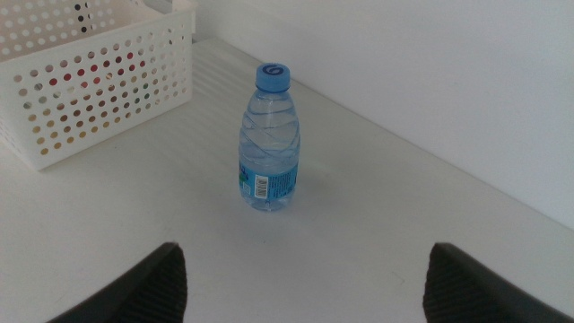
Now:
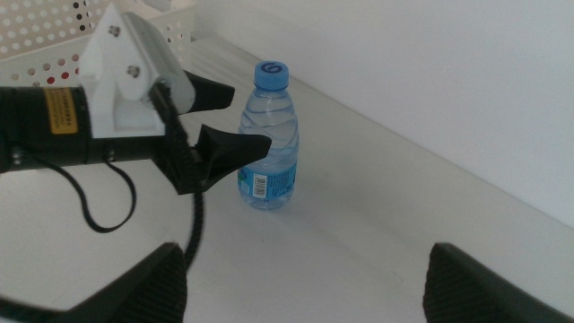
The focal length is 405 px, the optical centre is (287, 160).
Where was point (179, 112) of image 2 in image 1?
moved
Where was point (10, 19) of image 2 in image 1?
[12, 20]
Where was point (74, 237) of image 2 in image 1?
[76, 237]
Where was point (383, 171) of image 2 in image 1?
[383, 172]
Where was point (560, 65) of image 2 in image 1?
[559, 66]
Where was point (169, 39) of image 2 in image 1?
[170, 41]
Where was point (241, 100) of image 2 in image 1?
[243, 102]
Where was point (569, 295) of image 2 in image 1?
[570, 296]
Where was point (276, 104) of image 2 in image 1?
[277, 106]
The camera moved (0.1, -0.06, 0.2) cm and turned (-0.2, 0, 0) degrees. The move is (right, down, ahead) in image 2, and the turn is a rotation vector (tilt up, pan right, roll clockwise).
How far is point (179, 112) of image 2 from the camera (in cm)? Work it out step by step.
Match in image 1: it moved, so can't triangulate
Depth ≈ 27.7 cm
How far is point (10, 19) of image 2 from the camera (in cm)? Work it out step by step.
Match in image 1: (12, 20)
Lens distortion: small
Without the rotation = (12, 20) rotated by (0.2, 0, 0) degrees = (12, 18)
Shift in x = 12 - 10 = 2 px, too small to triangulate
Depth ≈ 53.0 cm
